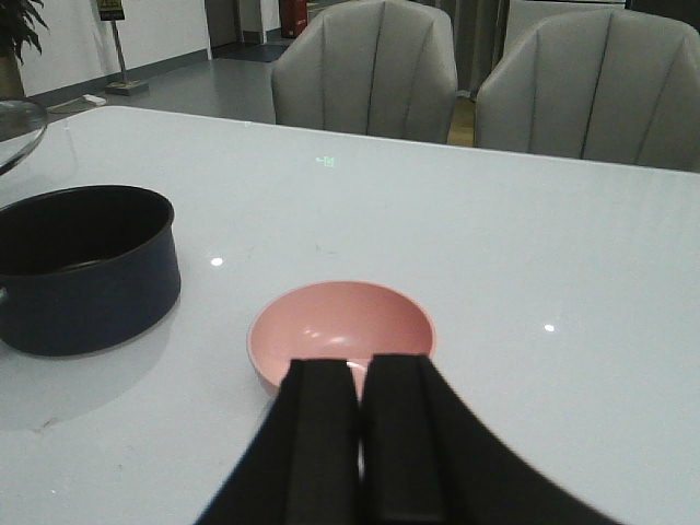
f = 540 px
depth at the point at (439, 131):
124.0 centimeters
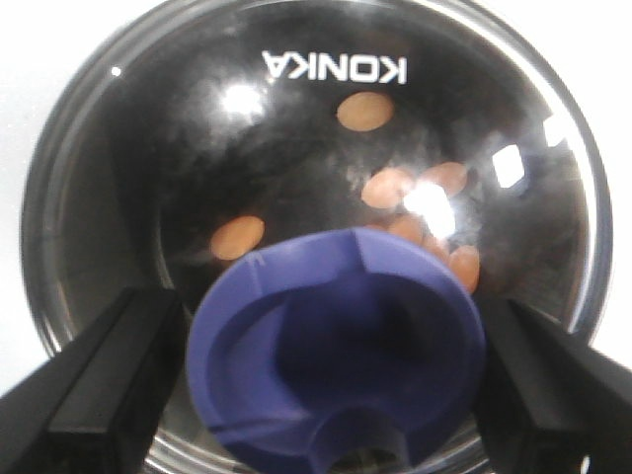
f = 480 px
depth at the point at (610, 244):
15.3 centimeters
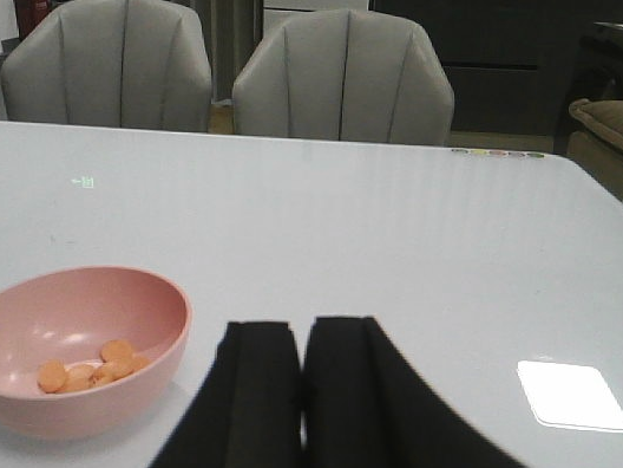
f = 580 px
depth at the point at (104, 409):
30.8 centimeters
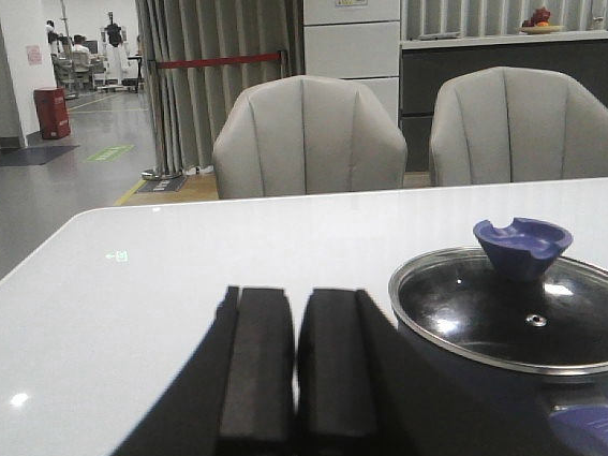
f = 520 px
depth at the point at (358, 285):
58.2 centimeters
